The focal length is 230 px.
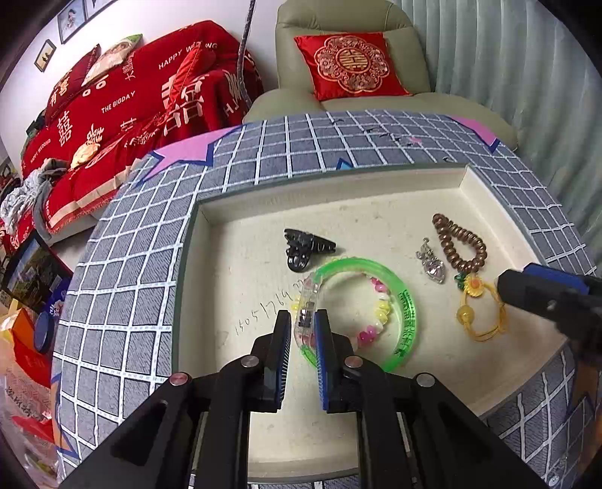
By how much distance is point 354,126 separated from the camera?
32.7 cm

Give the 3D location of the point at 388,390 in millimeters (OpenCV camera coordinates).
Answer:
(27, 43, 62)

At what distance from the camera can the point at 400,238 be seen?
0.185m

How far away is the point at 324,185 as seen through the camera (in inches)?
7.95

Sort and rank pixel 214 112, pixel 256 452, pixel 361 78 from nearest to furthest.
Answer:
1. pixel 256 452
2. pixel 214 112
3. pixel 361 78

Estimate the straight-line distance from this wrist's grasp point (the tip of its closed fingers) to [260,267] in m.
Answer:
0.066

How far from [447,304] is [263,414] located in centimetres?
14.8

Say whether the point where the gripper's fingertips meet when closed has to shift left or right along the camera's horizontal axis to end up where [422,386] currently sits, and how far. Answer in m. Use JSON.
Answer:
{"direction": "right", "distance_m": 0.040}

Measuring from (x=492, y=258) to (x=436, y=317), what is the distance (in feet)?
0.313

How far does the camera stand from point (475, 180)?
191mm

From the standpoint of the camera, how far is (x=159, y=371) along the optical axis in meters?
0.136

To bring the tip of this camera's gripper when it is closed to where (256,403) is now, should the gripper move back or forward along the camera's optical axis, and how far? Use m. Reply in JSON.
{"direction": "back", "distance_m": 0.065}

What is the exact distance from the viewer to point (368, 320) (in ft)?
0.484

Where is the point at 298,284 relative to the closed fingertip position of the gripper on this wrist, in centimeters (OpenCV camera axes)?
(-0.4, -1.5, 3.8)

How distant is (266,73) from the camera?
1.101 m

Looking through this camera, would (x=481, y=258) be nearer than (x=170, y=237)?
Yes

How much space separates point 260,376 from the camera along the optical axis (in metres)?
0.076

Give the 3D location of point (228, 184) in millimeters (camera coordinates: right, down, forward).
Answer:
(-91, -88, 259)

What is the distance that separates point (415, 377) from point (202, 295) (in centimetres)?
15.3

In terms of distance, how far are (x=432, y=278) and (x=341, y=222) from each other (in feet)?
0.298

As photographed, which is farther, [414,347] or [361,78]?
[361,78]

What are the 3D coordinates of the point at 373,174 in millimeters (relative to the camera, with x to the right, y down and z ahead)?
(65, -77, 200)

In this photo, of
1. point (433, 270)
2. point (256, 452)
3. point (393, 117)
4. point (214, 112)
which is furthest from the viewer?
point (214, 112)

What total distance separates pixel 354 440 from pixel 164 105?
1557mm

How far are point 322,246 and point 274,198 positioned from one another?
0.068 m

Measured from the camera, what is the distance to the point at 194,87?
1.828 ft

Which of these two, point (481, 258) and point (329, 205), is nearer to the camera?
point (481, 258)
